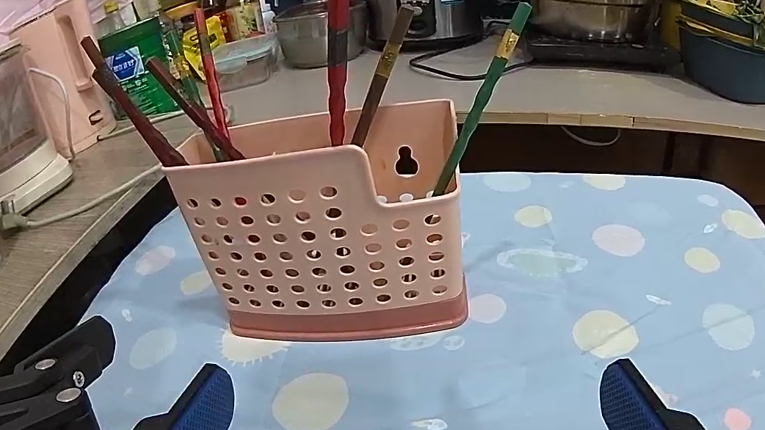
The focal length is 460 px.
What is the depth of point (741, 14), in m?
0.49
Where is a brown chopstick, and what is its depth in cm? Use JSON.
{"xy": [103, 75], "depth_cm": 20.9}
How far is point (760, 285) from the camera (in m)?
0.30
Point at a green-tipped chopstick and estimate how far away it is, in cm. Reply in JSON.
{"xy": [523, 12], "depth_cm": 24.5}
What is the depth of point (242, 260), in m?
0.29
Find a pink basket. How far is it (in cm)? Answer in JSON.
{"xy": [310, 241], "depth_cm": 27.4}
